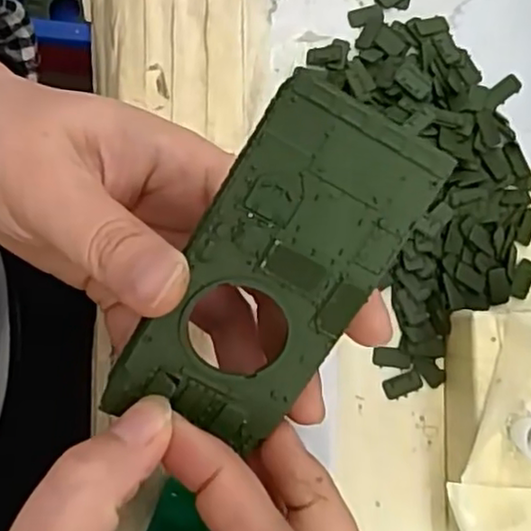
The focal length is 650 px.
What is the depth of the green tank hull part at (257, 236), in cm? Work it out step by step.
Opposite edges: (326, 79), (116, 416)
True size ≈ 10.1 cm
Apparent size = √((326 − 116)² + (416 − 79)²) = 397 px
Distance = focal length × true size ÷ apparent size = 650 × 10.1 ÷ 397 = 16.5 cm
